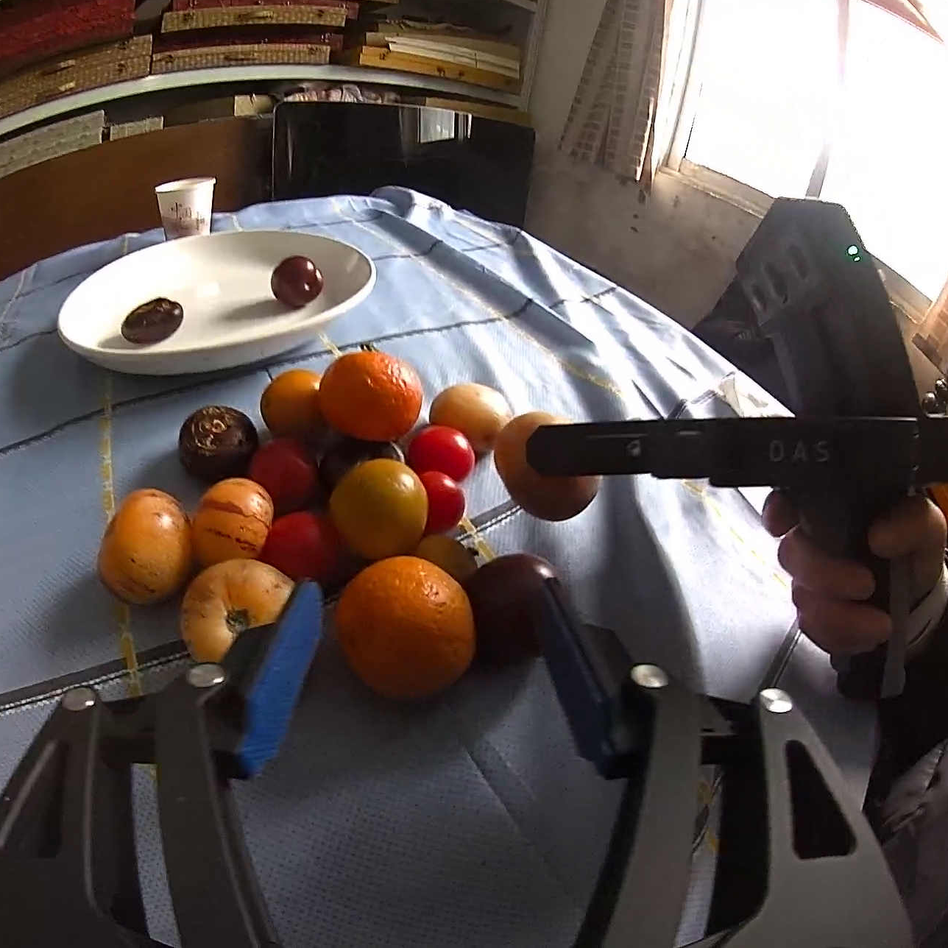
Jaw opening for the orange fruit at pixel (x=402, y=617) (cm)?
4.2
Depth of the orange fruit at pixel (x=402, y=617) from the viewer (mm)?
126
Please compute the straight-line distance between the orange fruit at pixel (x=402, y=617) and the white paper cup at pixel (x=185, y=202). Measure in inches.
19.8
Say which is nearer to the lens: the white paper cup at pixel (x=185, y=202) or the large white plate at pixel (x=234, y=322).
large white plate
